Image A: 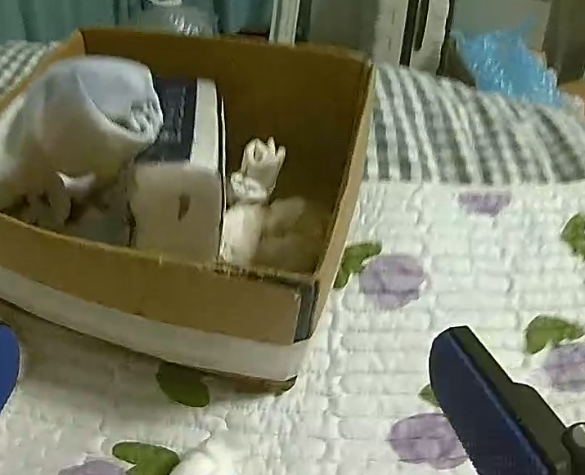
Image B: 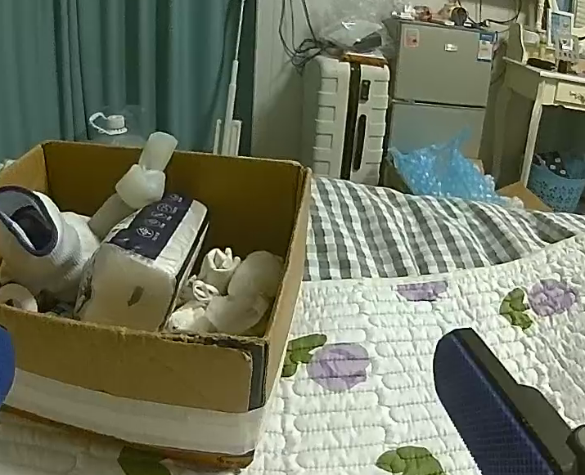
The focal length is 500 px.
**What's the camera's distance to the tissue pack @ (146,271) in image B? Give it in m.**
0.269 m

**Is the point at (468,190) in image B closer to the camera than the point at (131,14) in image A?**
Yes

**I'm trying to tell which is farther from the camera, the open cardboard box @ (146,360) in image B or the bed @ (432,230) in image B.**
The bed

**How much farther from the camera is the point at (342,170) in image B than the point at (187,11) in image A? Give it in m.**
0.397 m

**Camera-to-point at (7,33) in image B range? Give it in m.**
1.542 m

